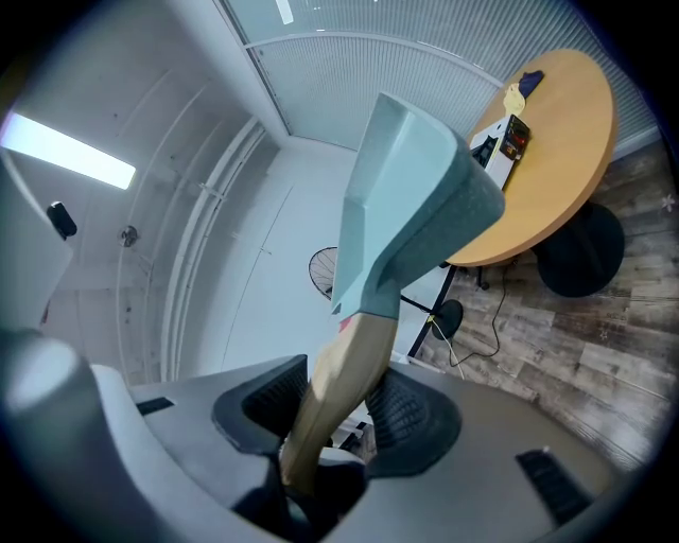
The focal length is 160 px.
Estimate depth: the spot at pixel (332, 267). Reply in plain English.
Close to 1.28 m.
The spot at pixel (254, 194): less than 1 m from camera?
nope
What's the range from the camera to the spot at pixel (227, 202)? Reply in plain English.
Around 1.68 m.
Estimate the camera's range to the spot at pixel (206, 295). Reply in plain English.
1.75 m from the camera.
Need depth of the spot at pixel (318, 293) from the camera. Reply in plain English.
It's about 1.61 m away.
how far apart the spot at pixel (318, 293) and the spot at pixel (270, 215)
Reply in plain English.
1.04 m
